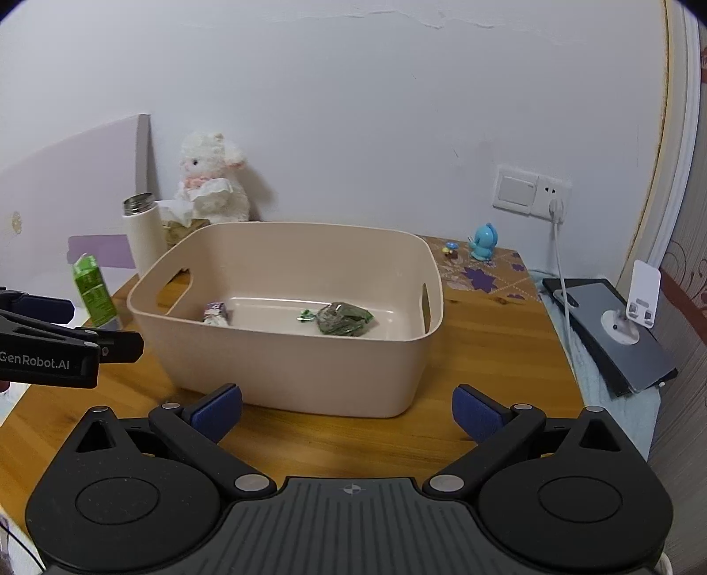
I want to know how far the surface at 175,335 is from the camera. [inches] Depth: 9.8 in.
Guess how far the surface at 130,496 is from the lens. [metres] Depth: 0.044 m.
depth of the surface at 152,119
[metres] Its depth is about 0.574 m.
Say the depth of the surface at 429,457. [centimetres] The camera is 28.2 cm from the surface at 429,457.
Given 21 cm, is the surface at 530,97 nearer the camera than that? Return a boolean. False
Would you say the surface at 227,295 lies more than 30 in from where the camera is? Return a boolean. False
